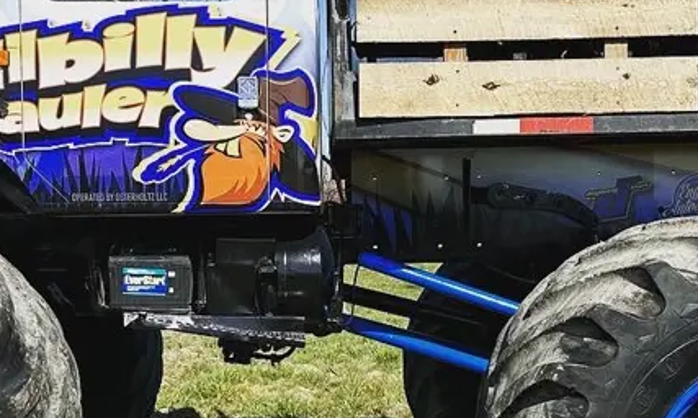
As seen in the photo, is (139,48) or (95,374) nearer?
(139,48)

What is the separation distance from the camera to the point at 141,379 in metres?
5.71

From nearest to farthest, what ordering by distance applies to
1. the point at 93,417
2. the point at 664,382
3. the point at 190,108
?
the point at 664,382 < the point at 190,108 < the point at 93,417

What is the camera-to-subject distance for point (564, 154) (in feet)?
13.7

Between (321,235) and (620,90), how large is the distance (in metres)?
1.41

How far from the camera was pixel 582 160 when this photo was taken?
4.18 metres

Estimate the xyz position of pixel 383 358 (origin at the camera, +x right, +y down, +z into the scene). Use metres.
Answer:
(0.32, 1.39, 9.92)

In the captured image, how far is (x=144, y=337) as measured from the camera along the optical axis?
571 cm

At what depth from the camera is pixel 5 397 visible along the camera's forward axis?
11.3ft

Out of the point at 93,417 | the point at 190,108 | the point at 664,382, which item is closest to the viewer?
the point at 664,382

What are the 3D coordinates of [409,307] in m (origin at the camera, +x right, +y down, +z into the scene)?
(0.29, 0.48, 5.16)

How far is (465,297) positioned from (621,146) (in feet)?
2.80

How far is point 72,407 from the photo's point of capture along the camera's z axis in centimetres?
374

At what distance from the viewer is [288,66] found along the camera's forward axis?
4133mm

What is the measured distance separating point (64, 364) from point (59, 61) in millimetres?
1179

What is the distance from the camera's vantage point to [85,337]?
5.43 m

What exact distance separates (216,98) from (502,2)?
1127mm

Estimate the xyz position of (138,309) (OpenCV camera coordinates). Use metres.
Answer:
(-0.85, 0.41, 4.35)

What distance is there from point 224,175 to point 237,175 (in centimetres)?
5

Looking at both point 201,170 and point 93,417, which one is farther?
point 93,417

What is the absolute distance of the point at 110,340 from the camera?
18.2 feet

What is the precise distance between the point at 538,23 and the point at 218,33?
120 cm

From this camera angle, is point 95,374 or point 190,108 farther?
point 95,374
